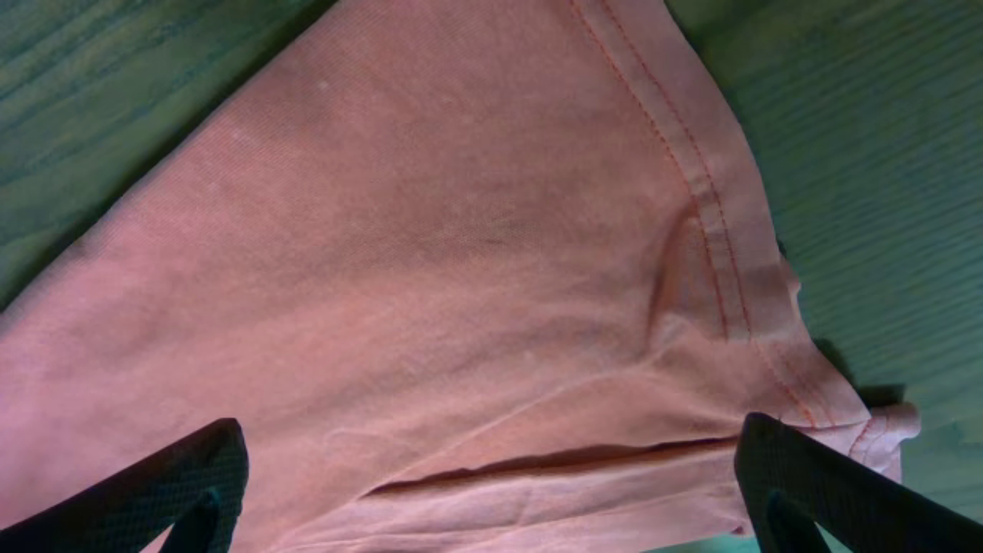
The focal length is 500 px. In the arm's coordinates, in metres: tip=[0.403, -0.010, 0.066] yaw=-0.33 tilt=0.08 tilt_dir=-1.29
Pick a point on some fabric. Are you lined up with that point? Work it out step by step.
Fabric: pixel (441, 271)
Where the gripper would land: (476, 268)
Error right in the image: about -0.011 m
Error up in the image: about -0.001 m
Image right, in the arm's axes = (cos(yaw), sin(yaw)) = (cos(-0.33), sin(-0.33)) = (0.946, -0.324)
Image up, in the arm's axes = (-sin(yaw), cos(yaw)) = (0.324, 0.946)
Move = error right * image right + error up * image up = -0.011 * (0.946, -0.324) + (-0.001) * (0.324, 0.946) = (-0.011, 0.003) m
New position = tip + move = (0.403, -0.010) + (-0.011, 0.003) = (0.392, -0.007) m
Length of the move = sqrt((-0.011)^2 + 0.003^2) = 0.011 m
Lined up (within 0.02 m)? 0.011 < 0.02, so yes
